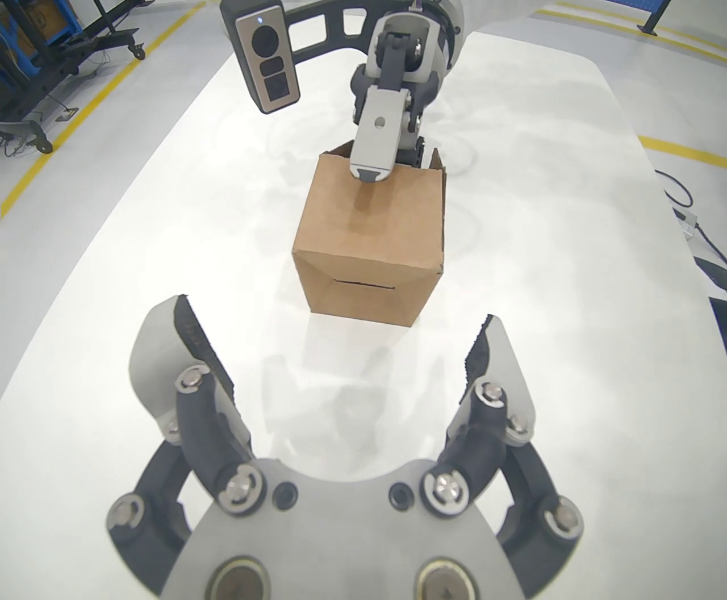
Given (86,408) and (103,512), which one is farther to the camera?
(86,408)

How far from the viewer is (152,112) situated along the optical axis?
4.579 ft

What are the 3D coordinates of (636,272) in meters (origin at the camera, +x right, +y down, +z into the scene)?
(0.272, -0.031, 0.237)

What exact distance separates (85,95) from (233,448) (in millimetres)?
2601

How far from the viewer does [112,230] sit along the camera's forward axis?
0.251m

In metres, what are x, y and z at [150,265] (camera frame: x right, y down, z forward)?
(-0.174, -0.035, 0.234)

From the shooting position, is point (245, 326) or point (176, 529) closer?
point (176, 529)

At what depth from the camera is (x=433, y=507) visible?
0.054 m

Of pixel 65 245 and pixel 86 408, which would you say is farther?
pixel 65 245

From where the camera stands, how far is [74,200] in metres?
1.138

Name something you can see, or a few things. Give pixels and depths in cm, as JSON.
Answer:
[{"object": "carton", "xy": [373, 239], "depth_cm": 15.0}]

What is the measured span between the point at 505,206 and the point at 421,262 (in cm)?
18.7

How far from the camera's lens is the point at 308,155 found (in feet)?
0.964

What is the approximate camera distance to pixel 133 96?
1.479 m

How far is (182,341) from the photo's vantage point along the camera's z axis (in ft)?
0.267

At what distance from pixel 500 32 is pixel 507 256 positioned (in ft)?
7.964

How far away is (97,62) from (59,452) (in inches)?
116.01

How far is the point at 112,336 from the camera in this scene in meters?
0.206
